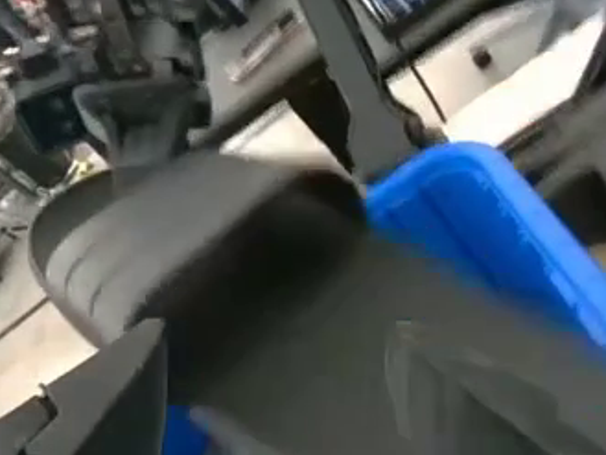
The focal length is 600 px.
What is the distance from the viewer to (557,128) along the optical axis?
590mm

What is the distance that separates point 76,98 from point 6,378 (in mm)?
3273

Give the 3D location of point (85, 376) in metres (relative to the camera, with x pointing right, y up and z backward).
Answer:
(-0.029, -0.020, -0.077)

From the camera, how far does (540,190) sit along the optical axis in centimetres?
54.7

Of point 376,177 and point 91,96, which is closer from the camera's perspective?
point 91,96

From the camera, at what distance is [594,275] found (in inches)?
14.38

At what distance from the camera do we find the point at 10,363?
315.2cm

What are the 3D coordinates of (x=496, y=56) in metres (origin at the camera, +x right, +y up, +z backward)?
(0.632, 0.568, -2.091)

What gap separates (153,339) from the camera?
9.2 cm

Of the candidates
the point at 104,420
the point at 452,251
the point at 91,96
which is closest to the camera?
the point at 104,420

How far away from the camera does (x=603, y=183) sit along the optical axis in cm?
53.0

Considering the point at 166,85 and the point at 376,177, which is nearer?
the point at 166,85

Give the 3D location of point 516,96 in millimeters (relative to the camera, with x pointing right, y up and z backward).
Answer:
(265, 164, -794)

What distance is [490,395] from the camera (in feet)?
0.25

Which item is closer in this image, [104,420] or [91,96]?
[104,420]

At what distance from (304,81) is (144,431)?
0.88 metres

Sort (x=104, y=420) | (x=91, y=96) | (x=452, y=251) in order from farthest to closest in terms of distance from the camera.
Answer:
1. (x=452, y=251)
2. (x=91, y=96)
3. (x=104, y=420)

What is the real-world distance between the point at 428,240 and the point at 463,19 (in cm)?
50.8

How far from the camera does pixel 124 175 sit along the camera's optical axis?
0.28 metres

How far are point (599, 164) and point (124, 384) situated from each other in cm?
52.7

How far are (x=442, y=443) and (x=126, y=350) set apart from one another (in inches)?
1.87

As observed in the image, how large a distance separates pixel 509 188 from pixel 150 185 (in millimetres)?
266

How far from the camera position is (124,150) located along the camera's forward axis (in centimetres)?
29.5
